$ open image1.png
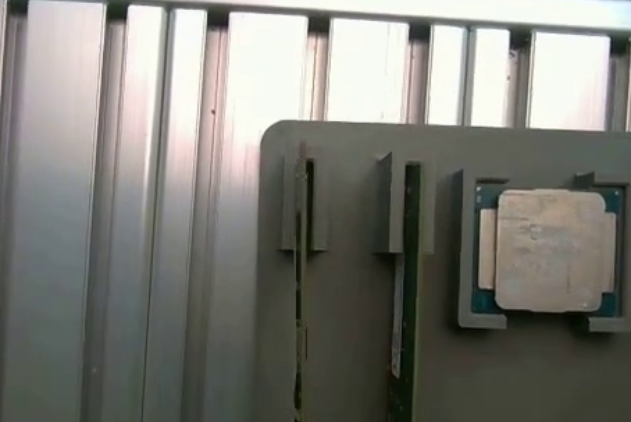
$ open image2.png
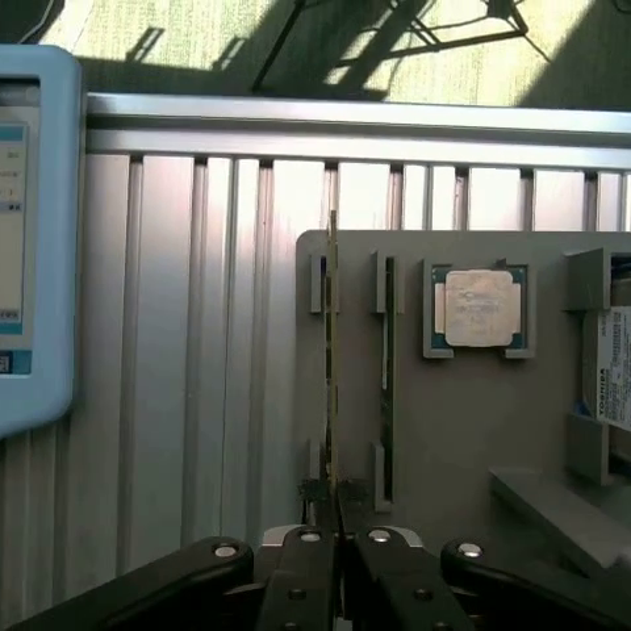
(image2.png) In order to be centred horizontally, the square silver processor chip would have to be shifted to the left.
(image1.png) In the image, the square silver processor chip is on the right.
